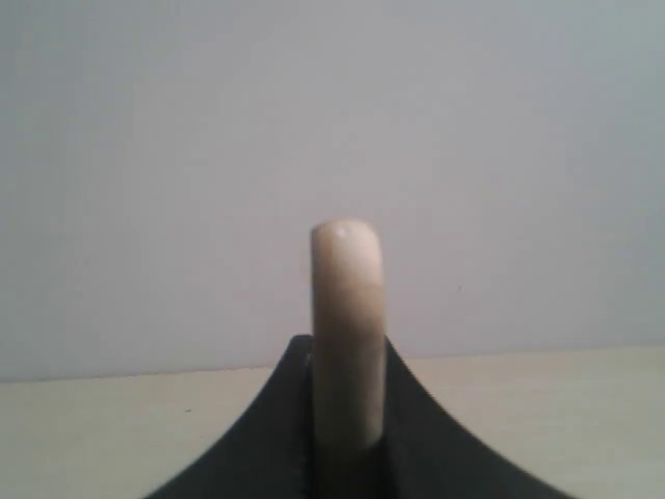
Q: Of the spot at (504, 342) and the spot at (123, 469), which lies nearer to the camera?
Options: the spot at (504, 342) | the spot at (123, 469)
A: the spot at (123, 469)
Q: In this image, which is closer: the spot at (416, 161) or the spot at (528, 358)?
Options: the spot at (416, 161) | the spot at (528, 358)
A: the spot at (416, 161)
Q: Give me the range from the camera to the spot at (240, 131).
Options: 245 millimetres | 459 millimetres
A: 459 millimetres
